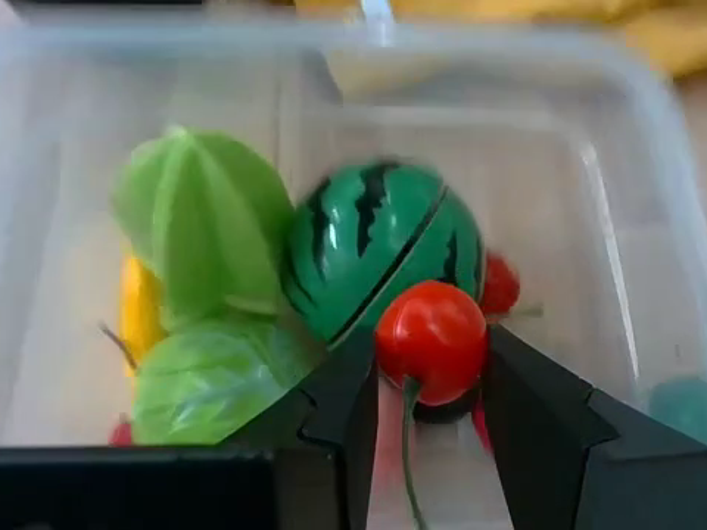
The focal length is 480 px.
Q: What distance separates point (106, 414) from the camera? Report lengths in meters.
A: The camera is 0.166 m from point (106, 414).
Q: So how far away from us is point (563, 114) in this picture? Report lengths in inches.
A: Maybe 8.5 in.
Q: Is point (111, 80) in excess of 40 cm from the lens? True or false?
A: false
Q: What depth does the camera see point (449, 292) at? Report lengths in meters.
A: 0.096 m, roughly.
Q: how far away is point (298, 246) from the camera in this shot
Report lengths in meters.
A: Around 0.136 m.
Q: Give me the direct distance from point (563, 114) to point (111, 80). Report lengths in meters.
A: I'd say 0.206 m.
